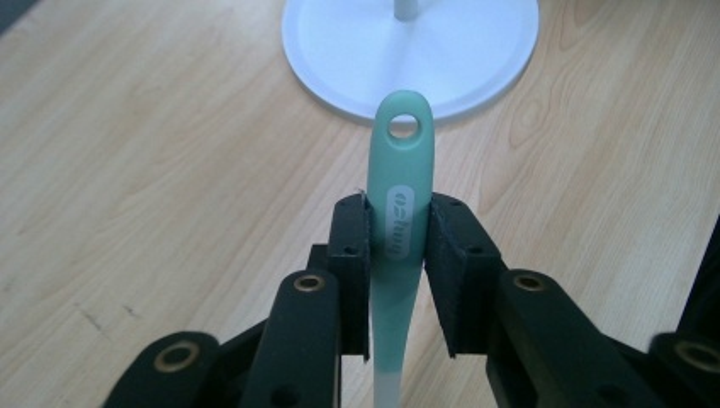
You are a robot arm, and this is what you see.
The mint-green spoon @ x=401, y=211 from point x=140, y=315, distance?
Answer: Approximately 0.234 m
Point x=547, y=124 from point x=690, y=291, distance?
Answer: Approximately 0.135 m
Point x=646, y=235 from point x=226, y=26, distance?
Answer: Approximately 0.366 m
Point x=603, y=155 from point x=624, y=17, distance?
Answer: Approximately 0.125 m
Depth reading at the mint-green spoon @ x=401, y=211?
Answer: Approximately 0.100 m
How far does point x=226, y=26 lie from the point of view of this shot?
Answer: Approximately 0.331 m
